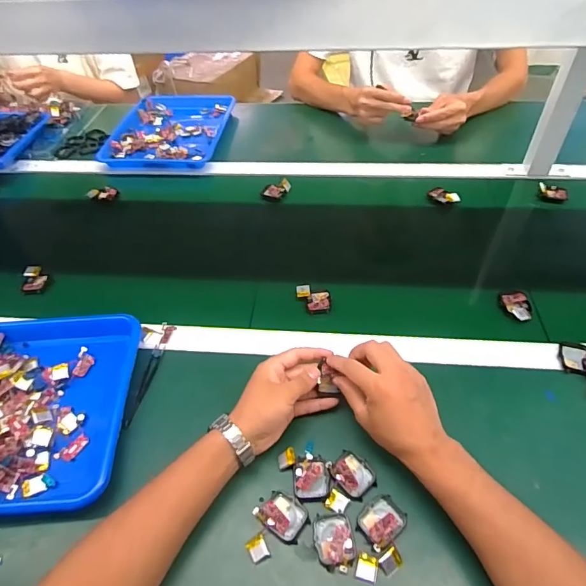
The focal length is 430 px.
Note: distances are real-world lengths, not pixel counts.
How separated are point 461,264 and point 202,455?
87.3cm

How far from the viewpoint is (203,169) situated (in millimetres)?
859

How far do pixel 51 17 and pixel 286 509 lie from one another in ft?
1.594

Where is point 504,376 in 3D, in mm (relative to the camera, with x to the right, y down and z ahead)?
(258, 101, 523)

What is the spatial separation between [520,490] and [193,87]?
7.781 feet

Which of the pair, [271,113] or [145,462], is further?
[271,113]

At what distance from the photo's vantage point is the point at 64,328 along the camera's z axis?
59.5 cm

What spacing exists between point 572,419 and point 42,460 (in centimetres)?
59.9

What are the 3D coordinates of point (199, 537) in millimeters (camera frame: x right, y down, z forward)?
(-93, 243, 427)

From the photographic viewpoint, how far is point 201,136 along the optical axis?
970mm

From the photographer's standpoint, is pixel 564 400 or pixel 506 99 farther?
pixel 506 99

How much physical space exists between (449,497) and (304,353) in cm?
20.2

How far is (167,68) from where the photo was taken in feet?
7.431

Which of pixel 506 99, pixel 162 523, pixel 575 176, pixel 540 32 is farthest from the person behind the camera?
pixel 506 99

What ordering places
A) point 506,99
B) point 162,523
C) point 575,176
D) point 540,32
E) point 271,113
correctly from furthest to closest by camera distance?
point 271,113 > point 506,99 > point 575,176 > point 162,523 > point 540,32

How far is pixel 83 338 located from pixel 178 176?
0.408 metres

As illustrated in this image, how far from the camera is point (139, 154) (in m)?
0.919

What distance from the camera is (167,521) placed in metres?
0.399

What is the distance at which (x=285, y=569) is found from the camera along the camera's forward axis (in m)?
0.409

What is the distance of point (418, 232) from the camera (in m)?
1.152

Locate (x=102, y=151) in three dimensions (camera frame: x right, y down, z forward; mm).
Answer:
(-396, -294, 894)

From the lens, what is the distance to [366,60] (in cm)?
104.1

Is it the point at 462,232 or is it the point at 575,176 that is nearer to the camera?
the point at 575,176
